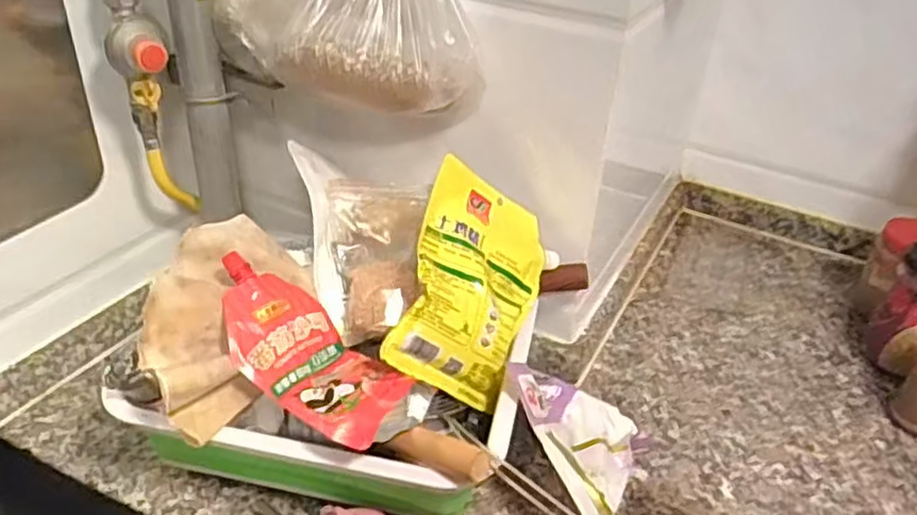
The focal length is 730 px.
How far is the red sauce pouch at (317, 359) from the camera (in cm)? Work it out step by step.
Endpoints: (223, 266), (416, 424)
Physical size ≈ 21.0 cm
Size in the image = √((416 − 223)² + (424 − 266)²) = 249 px
Distance from the camera = focal length × physical size ÷ size in the image = 730 × 21.0 ÷ 249 = 61.6 cm
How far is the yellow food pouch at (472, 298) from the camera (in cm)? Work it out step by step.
Endpoints: (499, 191), (435, 388)
Physical size ≈ 19.5 cm
Size in the image = √((499 − 435)² + (388 − 191)²) = 207 px
Distance from the camera = focal length × physical size ÷ size in the image = 730 × 19.5 ÷ 207 = 68.8 cm
